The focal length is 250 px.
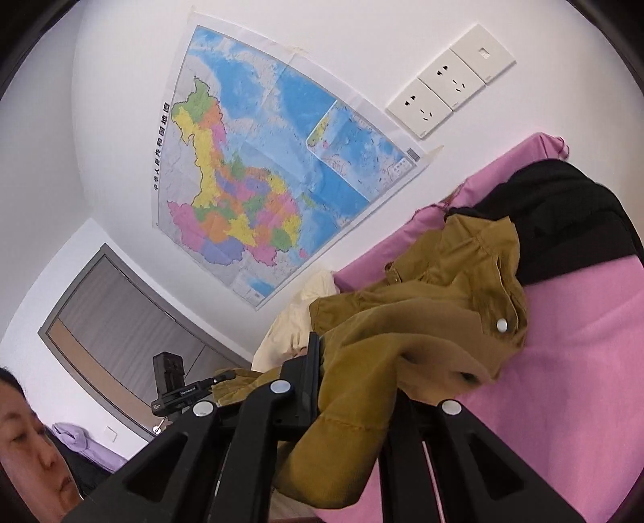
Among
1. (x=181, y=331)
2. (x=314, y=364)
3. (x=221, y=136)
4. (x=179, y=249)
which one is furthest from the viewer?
(x=181, y=331)

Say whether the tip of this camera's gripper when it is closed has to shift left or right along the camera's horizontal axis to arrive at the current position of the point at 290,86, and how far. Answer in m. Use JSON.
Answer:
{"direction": "left", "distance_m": 0.064}

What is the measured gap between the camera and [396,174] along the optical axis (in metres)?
0.44

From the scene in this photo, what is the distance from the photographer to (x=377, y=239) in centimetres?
57.8

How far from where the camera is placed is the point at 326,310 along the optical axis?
0.50 metres

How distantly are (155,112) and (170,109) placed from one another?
0.263ft

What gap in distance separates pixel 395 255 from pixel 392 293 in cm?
21.8

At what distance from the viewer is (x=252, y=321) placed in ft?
4.14

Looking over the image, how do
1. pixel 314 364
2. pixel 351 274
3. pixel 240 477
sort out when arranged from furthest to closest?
pixel 351 274 > pixel 314 364 > pixel 240 477

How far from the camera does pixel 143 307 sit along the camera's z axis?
57.34 inches

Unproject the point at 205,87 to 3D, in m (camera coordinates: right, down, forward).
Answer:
(-0.277, -0.449, 0.407)

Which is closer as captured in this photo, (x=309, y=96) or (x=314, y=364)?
(x=314, y=364)

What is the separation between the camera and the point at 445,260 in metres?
0.32

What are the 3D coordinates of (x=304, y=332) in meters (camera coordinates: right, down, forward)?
(-0.045, 0.127, 0.570)

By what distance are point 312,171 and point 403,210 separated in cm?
21.3

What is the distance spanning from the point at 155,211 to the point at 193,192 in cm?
35.2

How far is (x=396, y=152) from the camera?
0.41 meters

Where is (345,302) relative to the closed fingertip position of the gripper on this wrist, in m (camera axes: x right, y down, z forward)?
(0.043, 0.012, 0.344)

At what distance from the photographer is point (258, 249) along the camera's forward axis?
783 millimetres

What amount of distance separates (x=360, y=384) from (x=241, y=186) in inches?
25.49

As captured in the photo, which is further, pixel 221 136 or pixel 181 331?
pixel 181 331

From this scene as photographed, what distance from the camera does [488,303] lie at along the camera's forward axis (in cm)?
23.6

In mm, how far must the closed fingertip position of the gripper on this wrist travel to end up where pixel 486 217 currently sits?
325

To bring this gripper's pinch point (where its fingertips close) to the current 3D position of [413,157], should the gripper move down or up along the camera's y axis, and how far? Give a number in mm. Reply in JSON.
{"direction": "up", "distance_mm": 263}

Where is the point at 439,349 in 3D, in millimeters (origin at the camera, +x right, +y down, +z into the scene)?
(48, 29, 91)

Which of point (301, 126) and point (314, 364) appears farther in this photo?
point (301, 126)

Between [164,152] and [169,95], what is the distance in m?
0.21
